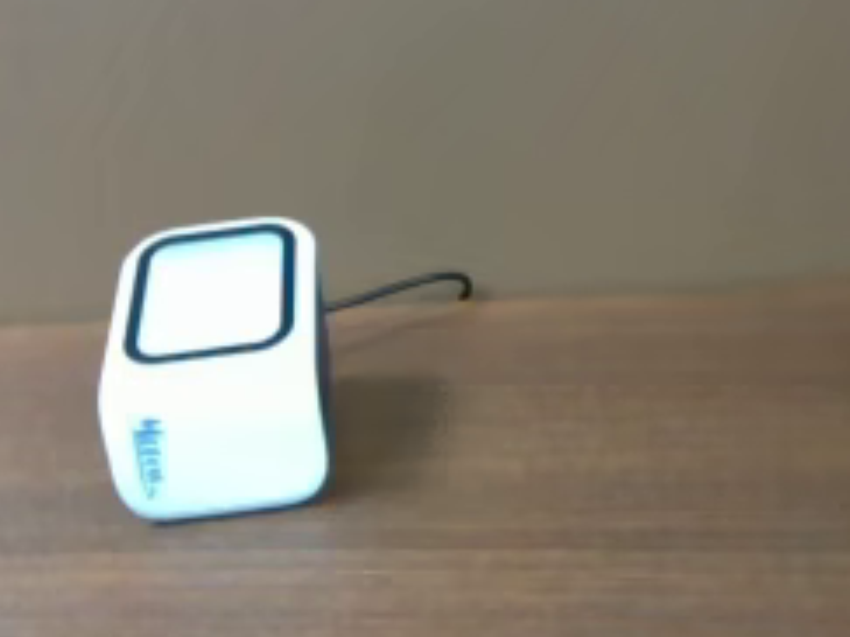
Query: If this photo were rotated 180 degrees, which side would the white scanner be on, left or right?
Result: Right.
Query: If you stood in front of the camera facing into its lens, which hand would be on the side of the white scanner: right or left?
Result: Right.
